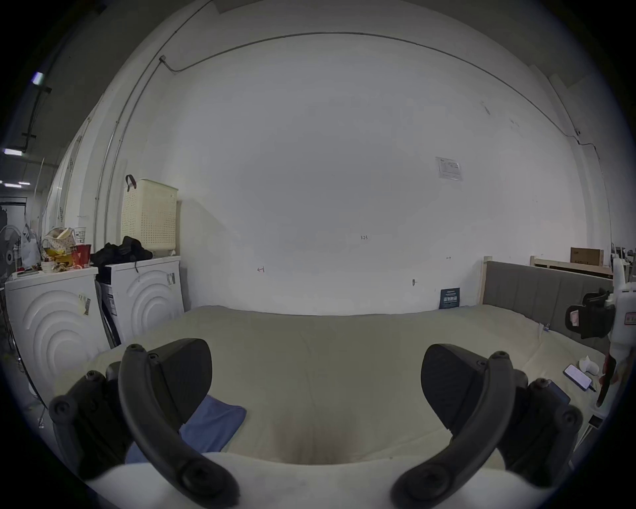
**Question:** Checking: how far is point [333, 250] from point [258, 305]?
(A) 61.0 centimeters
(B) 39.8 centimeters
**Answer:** A

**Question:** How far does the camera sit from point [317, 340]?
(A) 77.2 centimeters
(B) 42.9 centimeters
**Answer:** A

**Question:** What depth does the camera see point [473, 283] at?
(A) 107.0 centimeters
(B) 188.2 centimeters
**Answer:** A

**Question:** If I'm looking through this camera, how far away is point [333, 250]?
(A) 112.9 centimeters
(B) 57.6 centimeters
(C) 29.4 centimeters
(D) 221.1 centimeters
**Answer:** A

